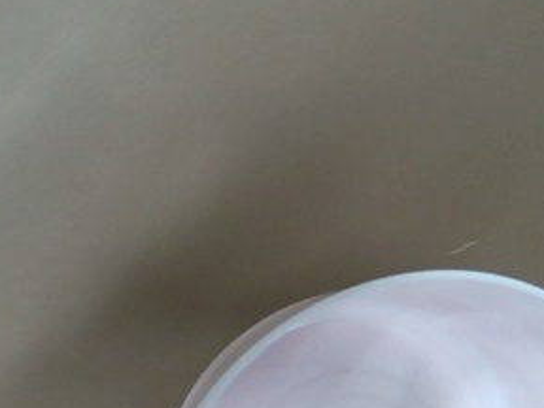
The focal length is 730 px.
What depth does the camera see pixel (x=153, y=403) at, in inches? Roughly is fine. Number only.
11
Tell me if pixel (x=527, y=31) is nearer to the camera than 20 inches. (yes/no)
yes
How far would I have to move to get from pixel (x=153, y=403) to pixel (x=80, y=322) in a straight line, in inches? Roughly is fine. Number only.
2
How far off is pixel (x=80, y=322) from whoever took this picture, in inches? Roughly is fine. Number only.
11
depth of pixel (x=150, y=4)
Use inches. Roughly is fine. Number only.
11
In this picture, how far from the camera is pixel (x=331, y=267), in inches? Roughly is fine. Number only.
12
